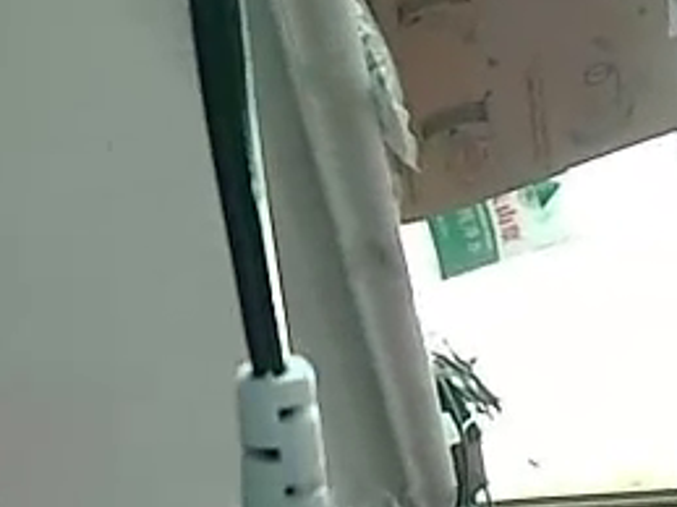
Query: What's the range from the camera to point <231, 95>?
Result: The camera is 112 millimeters from point <231, 95>.
Query: How far from the camera would you say point <571, 150> is?
Result: About 561 millimeters from the camera.
Query: Give me the range from the camera to point <11, 160>.
Result: 502 millimeters or so.
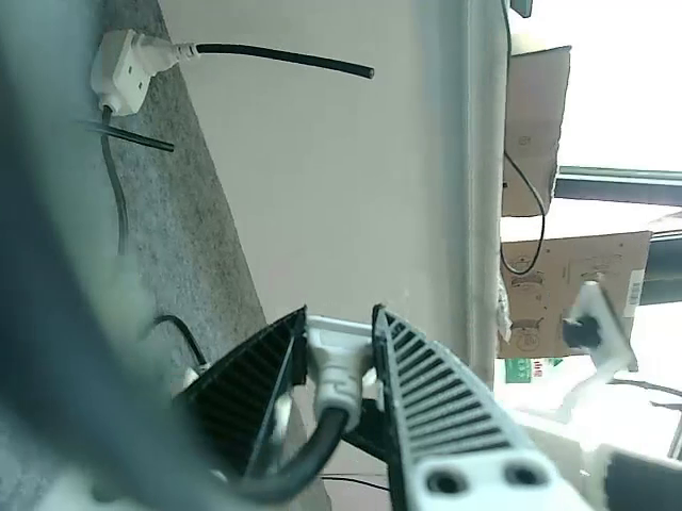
Query: What's the range from the camera to the white two-prong plug located at <341, 373>?
Result: The camera is 118 millimeters from the white two-prong plug located at <341, 373>.
Query: How far from the camera would you say point <448, 199> is?
Result: About 470 millimeters from the camera.
Query: Give me the range from the camera to point <465, 33>.
Result: 387 millimeters or so.
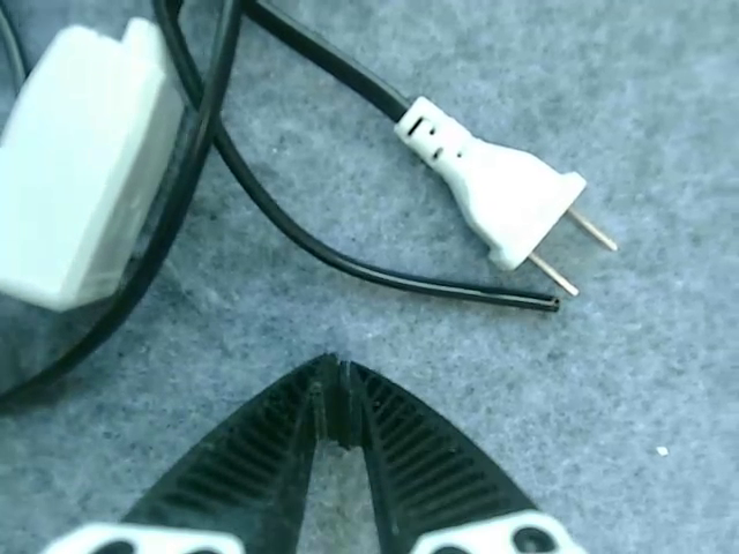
Query: What's the range from the camera to the desk located at <647, 381>?
Result: The camera is 131 millimeters from the desk located at <647, 381>.
Query: How far from the camera would you say point <576, 270> is?
Result: About 131 millimeters from the camera.
Query: Give me the range from the camera to point <92, 141>.
Result: 98 millimeters or so.
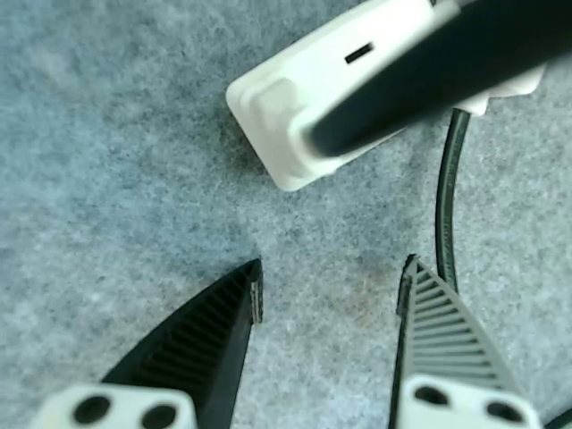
Query: What's the range from the camera to point <504, 258>?
Result: The camera is 140 millimeters from point <504, 258>.
Query: How far from the camera would you say point <546, 126> is?
Result: About 132 millimeters from the camera.
Query: Give me the range from the camera to point <323, 253>.
Result: 124 millimeters or so.
